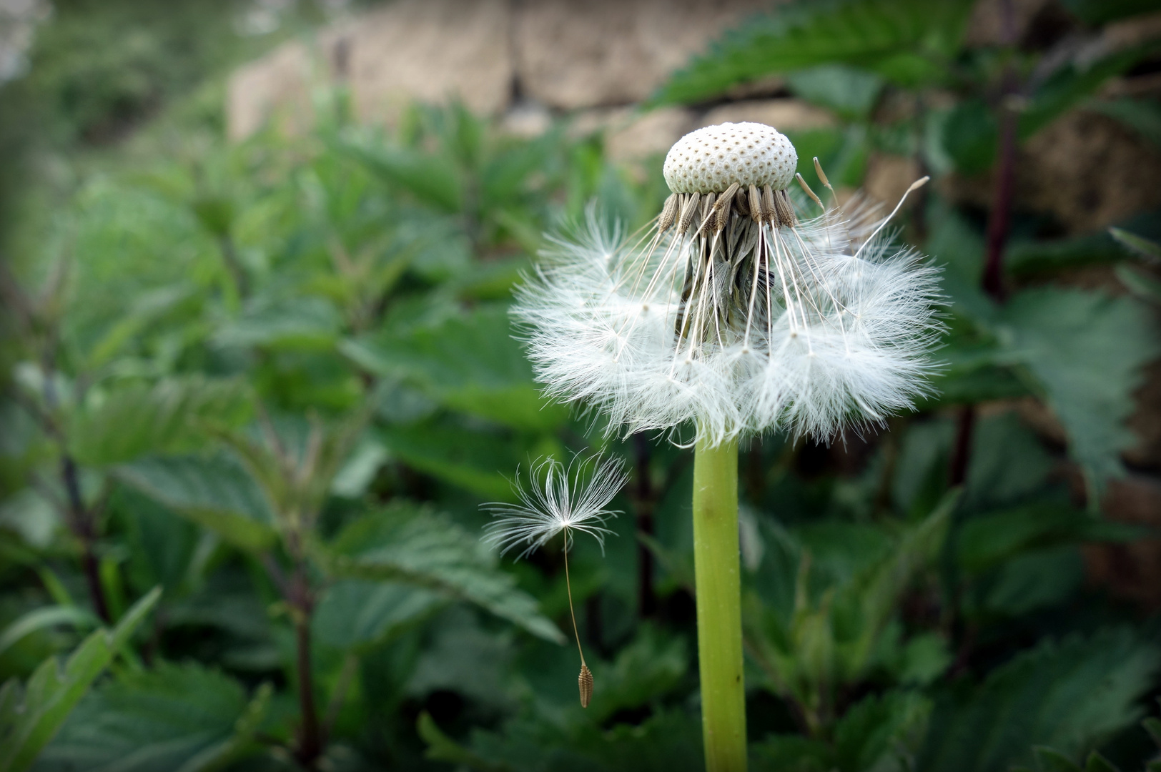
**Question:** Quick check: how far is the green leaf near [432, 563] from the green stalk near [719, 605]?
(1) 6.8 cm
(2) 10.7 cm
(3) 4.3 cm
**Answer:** (1) 6.8 cm

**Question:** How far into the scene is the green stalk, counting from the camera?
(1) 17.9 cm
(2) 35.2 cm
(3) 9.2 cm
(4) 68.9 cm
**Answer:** (3) 9.2 cm

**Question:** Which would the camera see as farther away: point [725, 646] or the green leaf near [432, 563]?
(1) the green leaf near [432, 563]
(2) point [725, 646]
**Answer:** (1) the green leaf near [432, 563]

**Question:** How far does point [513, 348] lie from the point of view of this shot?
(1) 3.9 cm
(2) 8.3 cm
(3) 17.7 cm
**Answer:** (3) 17.7 cm

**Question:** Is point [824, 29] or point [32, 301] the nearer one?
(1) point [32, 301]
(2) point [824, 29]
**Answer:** (2) point [824, 29]

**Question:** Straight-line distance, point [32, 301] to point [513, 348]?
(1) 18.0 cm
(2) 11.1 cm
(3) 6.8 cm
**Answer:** (2) 11.1 cm

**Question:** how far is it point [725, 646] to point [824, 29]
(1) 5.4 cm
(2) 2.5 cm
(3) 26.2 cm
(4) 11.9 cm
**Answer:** (4) 11.9 cm

